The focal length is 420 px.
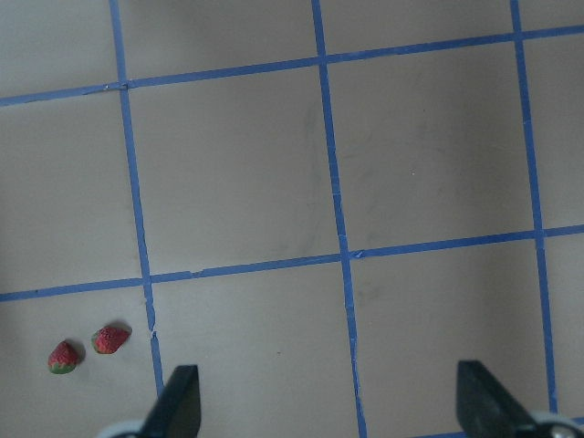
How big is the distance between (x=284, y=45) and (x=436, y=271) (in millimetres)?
329

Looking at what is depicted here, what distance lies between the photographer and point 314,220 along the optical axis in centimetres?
51.4

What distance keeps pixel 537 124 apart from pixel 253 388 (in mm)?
471

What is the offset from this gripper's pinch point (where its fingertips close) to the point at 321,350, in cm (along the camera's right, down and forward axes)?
(2.3, 10.2, 36.0)

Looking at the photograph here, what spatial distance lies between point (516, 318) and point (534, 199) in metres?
0.15

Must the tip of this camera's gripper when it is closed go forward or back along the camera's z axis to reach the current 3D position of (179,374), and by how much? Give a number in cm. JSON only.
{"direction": "back", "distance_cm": 2.2}

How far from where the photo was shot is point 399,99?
0.51 metres

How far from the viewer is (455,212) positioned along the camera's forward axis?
512mm

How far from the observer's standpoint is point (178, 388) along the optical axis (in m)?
0.13

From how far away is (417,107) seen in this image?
507 mm

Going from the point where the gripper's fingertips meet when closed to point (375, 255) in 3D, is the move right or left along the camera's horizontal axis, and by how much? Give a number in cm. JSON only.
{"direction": "right", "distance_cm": 8.8}

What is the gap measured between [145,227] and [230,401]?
23.9 centimetres

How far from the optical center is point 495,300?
517mm

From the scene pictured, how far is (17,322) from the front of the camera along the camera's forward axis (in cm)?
52.1

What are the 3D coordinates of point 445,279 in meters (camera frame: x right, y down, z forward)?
(0.186, 0.072, 0.516)

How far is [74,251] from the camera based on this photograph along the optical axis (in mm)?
517

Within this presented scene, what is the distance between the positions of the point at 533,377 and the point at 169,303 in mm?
457

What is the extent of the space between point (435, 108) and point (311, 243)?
0.22 metres

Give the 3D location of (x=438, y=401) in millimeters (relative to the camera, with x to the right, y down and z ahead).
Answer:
(179, 223, 522)

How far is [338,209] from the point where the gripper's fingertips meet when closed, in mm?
362

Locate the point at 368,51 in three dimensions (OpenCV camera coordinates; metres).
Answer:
(0.089, -0.202, 0.505)

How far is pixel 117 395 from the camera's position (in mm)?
523
